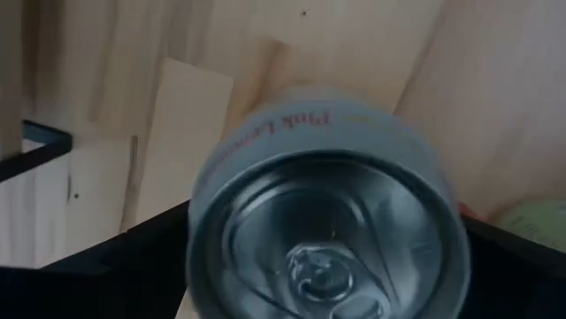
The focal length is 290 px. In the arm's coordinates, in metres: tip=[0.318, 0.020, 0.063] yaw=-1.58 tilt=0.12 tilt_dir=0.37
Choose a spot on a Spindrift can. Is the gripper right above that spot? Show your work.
Spindrift can: at (327, 240)
Spot straight below the gripper: (311, 212)
Offset right in the picture ≈ 0.002 m
Offset up in the picture ≈ 0.012 m (measured in the arm's xy plane; from this camera angle, the point appears below the landing spot)
Picture right, in the arm's axes = (cos(yaw), sin(yaw)) = (cos(-1.58), sin(-1.58)) = (-0.009, -1.000)
Picture up, in the arm's axes = (-sin(yaw), cos(yaw)) = (1.000, -0.009)
Move = offset right × picture right + offset up × picture up = 0.002 × (-0.009, -1.000) + 0.012 × (1.000, -0.009) = (0.012, -0.002) m
Target = tip + move = (0.318, 0.020) + (0.012, -0.002) = (0.330, 0.018) m
Distance to move = √(0.012² + (-0.002)²) = 0.012 m
Lined up (within 0.02 m)? 0.012 < 0.02, so yes
